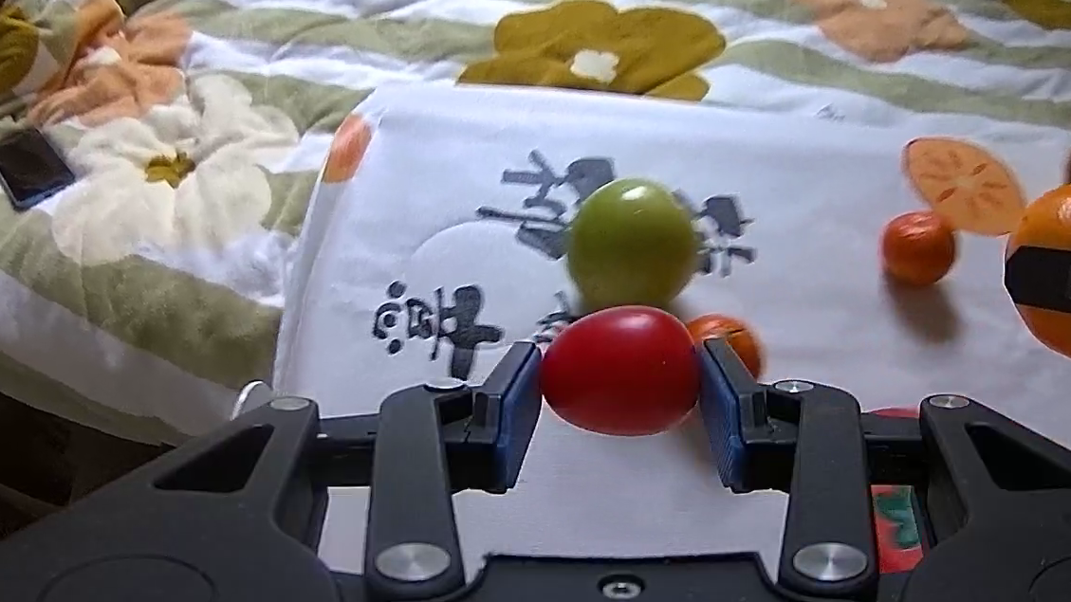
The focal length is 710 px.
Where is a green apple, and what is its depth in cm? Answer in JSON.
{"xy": [631, 249], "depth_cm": 27.7}
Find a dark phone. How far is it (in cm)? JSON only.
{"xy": [29, 168], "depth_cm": 55.0}
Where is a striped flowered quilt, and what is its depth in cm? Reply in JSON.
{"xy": [188, 9], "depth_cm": 77.1}
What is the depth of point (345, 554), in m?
0.21
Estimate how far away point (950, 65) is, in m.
0.82
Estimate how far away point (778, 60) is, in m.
0.76
